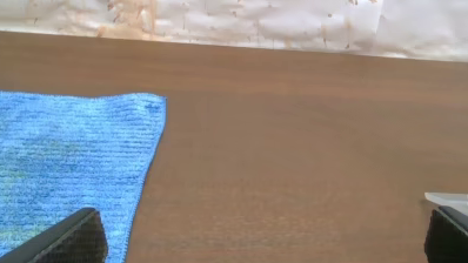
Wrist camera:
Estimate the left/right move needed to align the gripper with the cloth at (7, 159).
left by 23.7 cm

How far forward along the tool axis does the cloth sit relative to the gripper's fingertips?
19.1 cm

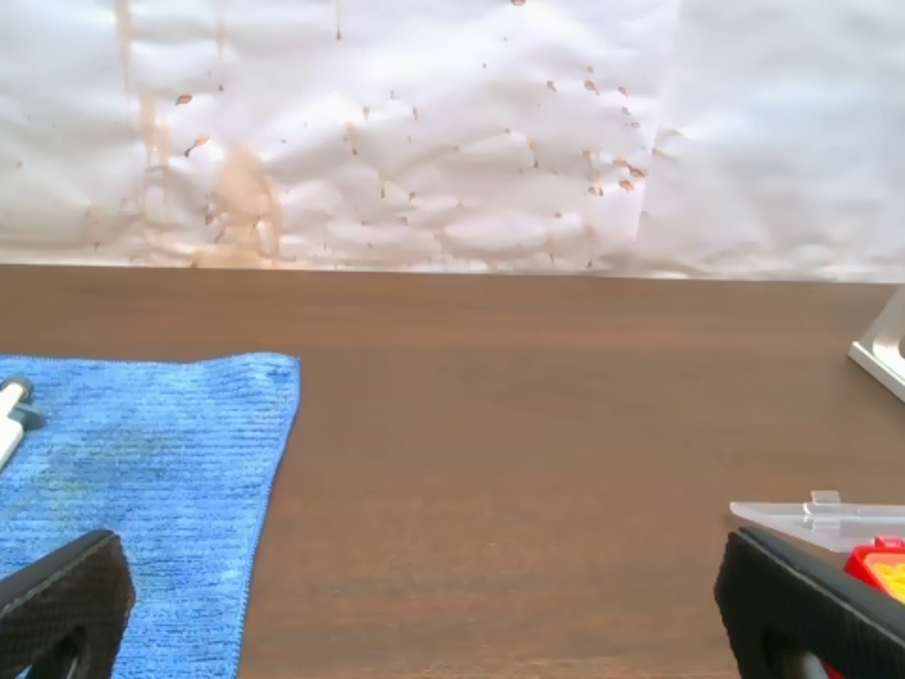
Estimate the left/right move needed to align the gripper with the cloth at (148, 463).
left by 16.7 cm

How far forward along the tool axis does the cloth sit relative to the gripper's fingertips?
20.7 cm

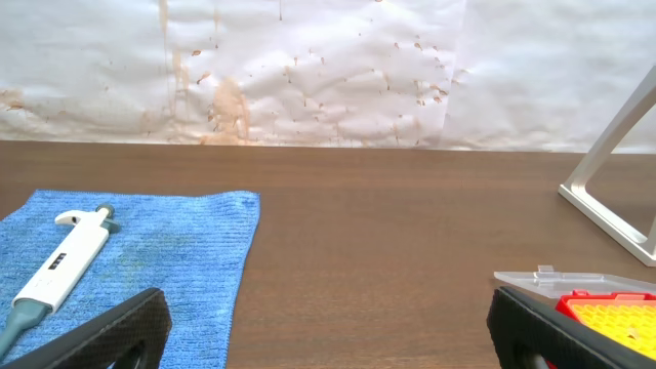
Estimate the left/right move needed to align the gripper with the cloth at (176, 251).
left by 16.8 cm

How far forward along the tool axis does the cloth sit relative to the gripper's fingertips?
20.5 cm

